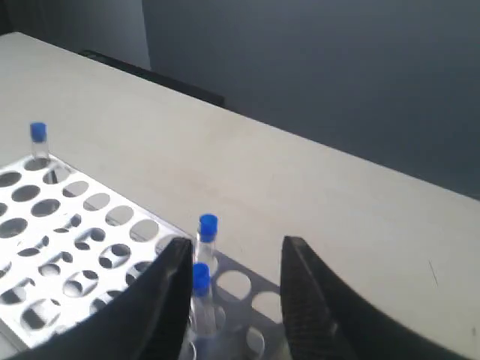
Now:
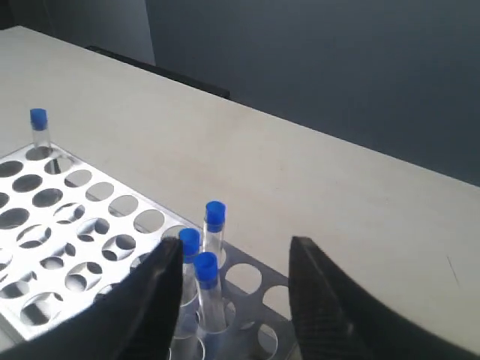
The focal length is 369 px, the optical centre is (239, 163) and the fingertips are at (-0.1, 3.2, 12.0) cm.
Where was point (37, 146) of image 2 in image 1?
[35, 157]
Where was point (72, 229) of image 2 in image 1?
[69, 238]
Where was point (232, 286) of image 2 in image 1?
[222, 293]
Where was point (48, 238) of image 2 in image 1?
[46, 246]
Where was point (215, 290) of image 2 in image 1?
[207, 297]
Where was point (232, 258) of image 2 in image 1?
[223, 266]
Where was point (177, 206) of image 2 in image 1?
[171, 216]
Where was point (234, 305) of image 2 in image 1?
[224, 310]
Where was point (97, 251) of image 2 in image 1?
[94, 259]
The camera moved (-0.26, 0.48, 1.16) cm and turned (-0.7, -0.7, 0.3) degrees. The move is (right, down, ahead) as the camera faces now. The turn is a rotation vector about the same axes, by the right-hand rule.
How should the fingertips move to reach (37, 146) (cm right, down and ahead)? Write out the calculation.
In image 1: (35, 157)
Lens distortion: small
Corrected for the turn = (35, 157) rotated by (0.7, 0.7, -0.3) degrees = (41, 154)
Parallax in y = 154 - 146 = 8 px, too small to triangulate
Depth by eye ~ 30.9 cm
Right of the camera ~ -16.7 cm
Down from the camera ~ -1.4 cm
From the fingertips = (right, down, depth) - fingertips = (-16.7, -1.4, 30.9) - (-0.1, 3.2, 12.0) = (-16.6, -4.6, 18.9) cm
Between the fingers? no
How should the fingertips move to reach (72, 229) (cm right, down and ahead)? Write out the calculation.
In image 1: (69, 238)
Lens distortion: small
Corrected for the turn = (69, 238) rotated by (0.7, 0.7, -0.3) degrees = (75, 234)
Parallax in y = 234 - 229 = 5 px, too small to triangulate
Depth by eye ~ 24.6 cm
Right of the camera = (x - centre x) * depth / focal length = (72 - 239) * 24.6 / 369 = -11.1 cm
Down from the camera = (y - centre y) * depth / focal length = (229 - 163) * 24.6 / 369 = 4.4 cm
From the fingertips = (right, down, depth) - fingertips = (-11.1, 4.4, 24.6) - (-0.1, 3.2, 12.0) = (-11.0, 1.2, 12.6) cm
Between the fingers? no
